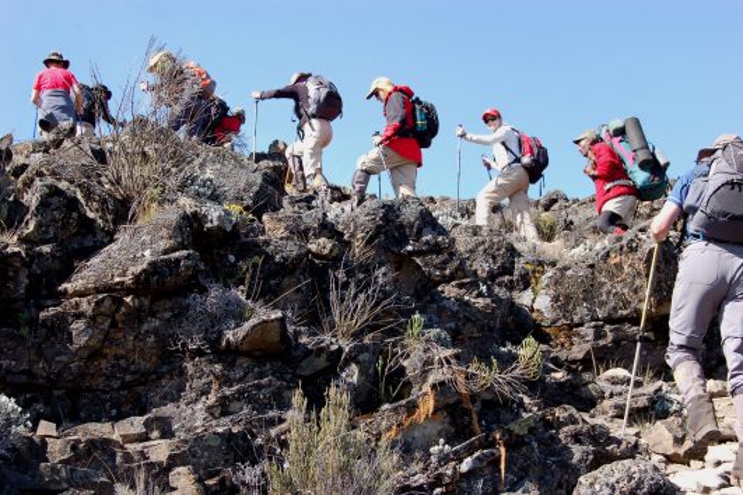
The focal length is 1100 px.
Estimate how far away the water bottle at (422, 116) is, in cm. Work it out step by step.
Opposite edges: (420, 105), (422, 131)
Physical size ≈ 33.3 cm
Apparent size = √((422 − 420)² + (131 − 105)²) = 26 px
Distance = focal length × physical size ÷ apparent size = 1100 × 33.3 ÷ 26 = 1408.8 cm
